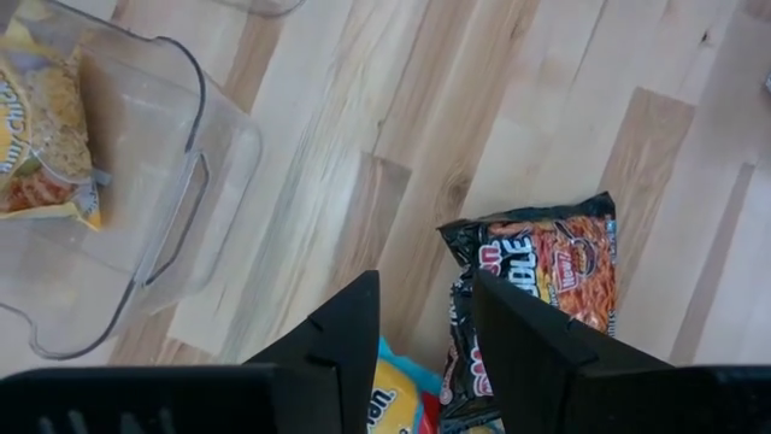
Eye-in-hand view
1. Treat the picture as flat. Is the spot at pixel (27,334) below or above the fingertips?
Below.
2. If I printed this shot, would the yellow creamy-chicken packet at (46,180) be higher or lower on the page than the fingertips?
Higher.
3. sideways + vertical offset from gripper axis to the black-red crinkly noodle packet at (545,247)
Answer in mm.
Right by 89 mm; down by 45 mm.
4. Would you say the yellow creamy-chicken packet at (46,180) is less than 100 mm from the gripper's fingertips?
No.
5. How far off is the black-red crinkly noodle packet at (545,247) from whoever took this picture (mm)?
~247 mm.
